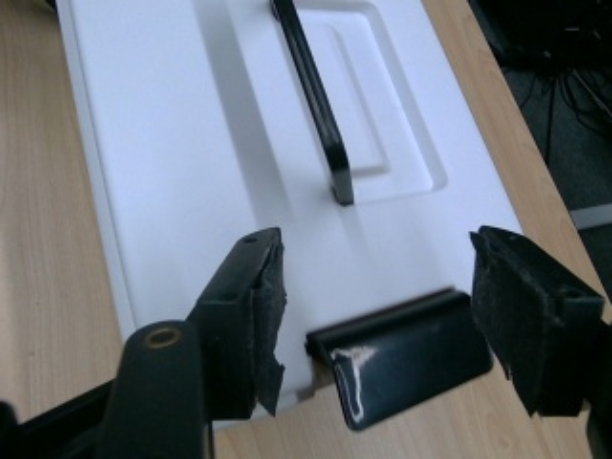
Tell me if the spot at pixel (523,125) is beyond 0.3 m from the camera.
yes
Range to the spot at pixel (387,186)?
about 0.189 m
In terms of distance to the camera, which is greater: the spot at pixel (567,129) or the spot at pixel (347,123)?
the spot at pixel (567,129)
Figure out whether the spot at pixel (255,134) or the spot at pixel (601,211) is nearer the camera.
the spot at pixel (255,134)
